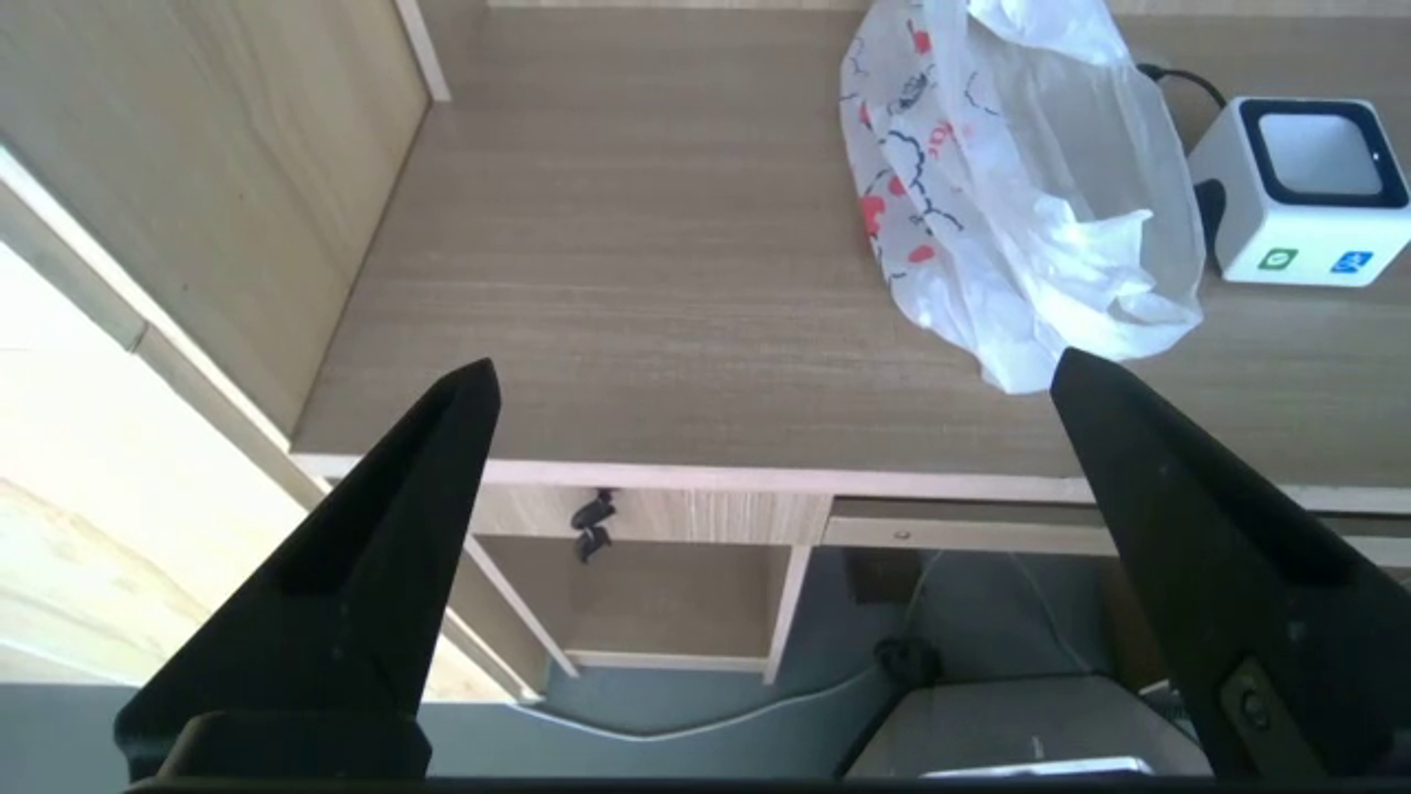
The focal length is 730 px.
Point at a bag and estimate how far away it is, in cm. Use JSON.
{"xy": [1015, 199], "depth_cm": 34.8}
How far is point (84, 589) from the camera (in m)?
0.563
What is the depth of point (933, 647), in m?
1.016
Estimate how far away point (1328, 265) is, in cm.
45.4
